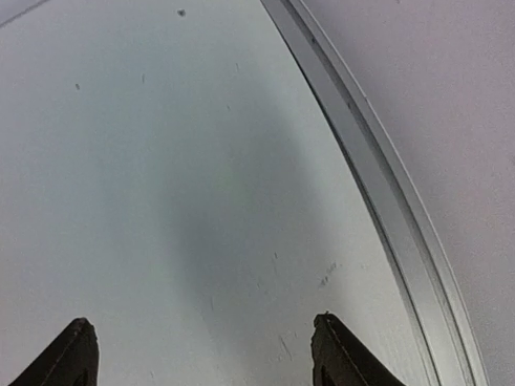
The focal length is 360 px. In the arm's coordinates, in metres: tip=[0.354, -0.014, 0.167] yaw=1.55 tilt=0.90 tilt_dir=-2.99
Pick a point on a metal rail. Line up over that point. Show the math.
Metal rail: at (356, 129)
Spot straight below the gripper: (252, 318)
Error right in the image: about 0.095 m
Error up in the image: about 0.144 m
Image right, in the arm's axes = (cos(yaw), sin(yaw)) = (cos(1.55), sin(1.55)) = (0.021, 1.000)
Image up, in the arm's axes = (-sin(yaw), cos(yaw)) = (-1.000, 0.021)
Move = error right * image right + error up * image up = 0.095 * (0.021, 1.000) + 0.144 * (-1.000, 0.021) = (-0.142, 0.098) m
Target = tip + move = (0.354, -0.014) + (-0.142, 0.098) = (0.212, 0.084) m
Length of the move = sqrt((-0.142)^2 + 0.098^2) = 0.173 m
Lined up before moving (within 0.02 m)? 0.173 >= 0.02, so no
